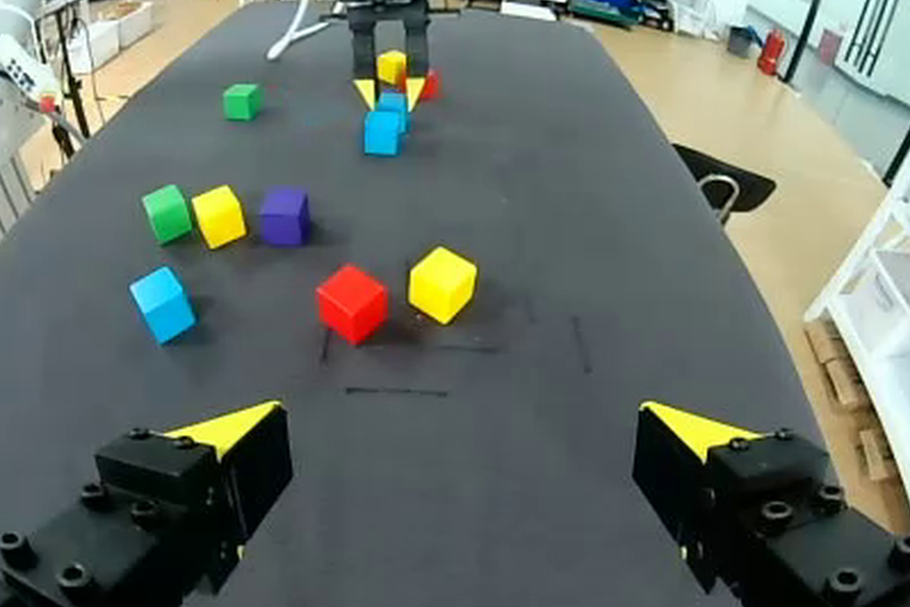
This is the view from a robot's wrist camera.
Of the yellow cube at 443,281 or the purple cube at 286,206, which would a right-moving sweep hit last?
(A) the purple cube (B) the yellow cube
B
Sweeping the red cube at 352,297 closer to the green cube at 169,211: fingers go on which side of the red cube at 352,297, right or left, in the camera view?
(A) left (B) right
B
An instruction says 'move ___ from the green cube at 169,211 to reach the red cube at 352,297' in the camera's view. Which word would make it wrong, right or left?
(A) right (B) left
B
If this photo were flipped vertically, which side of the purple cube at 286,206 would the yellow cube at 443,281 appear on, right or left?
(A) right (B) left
A
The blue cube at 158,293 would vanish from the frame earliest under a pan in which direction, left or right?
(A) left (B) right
B
